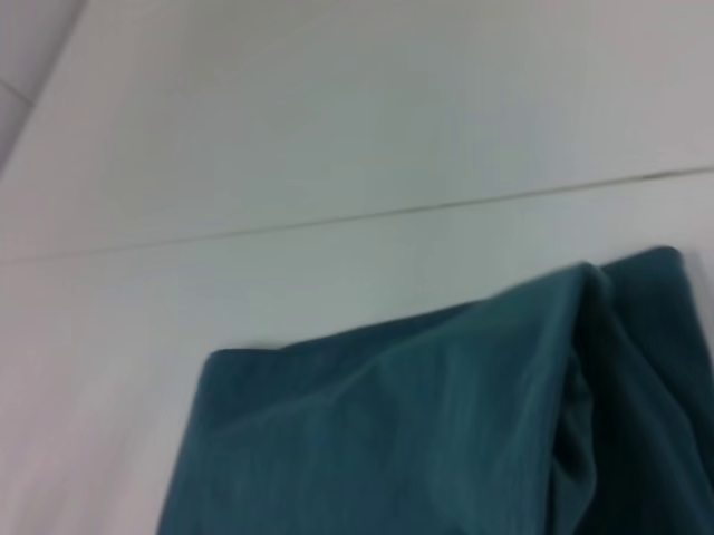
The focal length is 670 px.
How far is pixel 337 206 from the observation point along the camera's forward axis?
0.43 meters

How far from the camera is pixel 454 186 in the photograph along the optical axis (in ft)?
1.28

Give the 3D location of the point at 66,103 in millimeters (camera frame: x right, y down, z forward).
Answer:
(-331, -186, 760)

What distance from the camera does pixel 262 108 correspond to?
0.54 meters

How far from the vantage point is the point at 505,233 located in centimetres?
35.4

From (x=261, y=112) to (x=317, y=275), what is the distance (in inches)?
7.43

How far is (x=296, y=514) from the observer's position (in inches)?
13.09

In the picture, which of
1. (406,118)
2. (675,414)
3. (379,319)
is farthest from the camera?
(406,118)

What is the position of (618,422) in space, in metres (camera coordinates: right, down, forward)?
(0.102, 0.062, 0.273)

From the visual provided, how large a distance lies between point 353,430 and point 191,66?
43.9 centimetres

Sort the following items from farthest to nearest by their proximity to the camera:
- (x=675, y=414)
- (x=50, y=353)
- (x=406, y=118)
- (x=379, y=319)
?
1. (x=50, y=353)
2. (x=406, y=118)
3. (x=379, y=319)
4. (x=675, y=414)

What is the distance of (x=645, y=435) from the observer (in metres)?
0.27

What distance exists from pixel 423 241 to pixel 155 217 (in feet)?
0.85

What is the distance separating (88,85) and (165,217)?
0.30 meters

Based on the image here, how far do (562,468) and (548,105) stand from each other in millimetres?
207

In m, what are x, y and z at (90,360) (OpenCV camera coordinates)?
(-0.198, 0.066, 0.495)

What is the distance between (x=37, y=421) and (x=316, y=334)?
244 mm

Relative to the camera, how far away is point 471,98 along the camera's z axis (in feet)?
1.38

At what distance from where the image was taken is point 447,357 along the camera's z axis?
0.33 meters

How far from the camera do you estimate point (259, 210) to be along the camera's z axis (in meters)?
0.48

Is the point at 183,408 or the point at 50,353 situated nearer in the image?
the point at 183,408

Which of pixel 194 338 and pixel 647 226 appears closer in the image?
pixel 647 226

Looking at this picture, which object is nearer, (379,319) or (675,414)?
(675,414)
